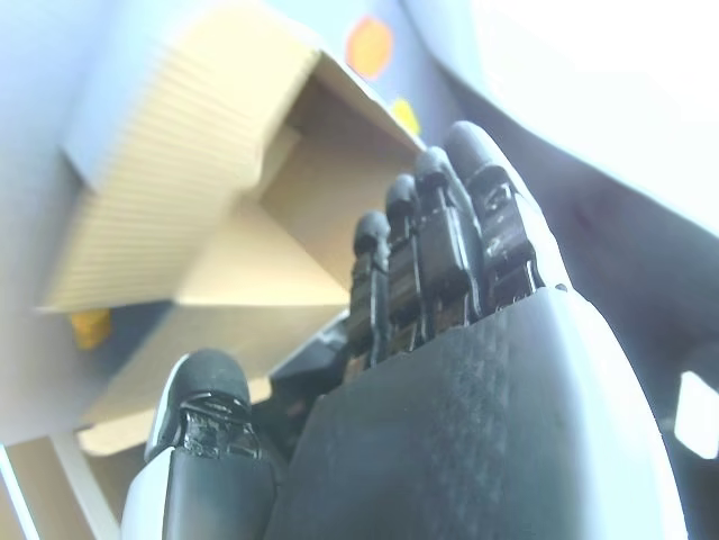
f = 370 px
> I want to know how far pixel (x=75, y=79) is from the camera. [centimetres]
About 23.0 centimetres from the camera.
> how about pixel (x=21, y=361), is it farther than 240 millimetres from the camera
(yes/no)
Yes.
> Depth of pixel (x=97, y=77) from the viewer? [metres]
Approximately 0.227 metres.
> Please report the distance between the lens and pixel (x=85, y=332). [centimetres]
Its depth is about 33.9 centimetres.
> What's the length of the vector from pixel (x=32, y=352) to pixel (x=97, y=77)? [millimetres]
~264 millimetres
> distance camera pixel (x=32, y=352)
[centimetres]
It's roughly 33.5 centimetres from the lens.
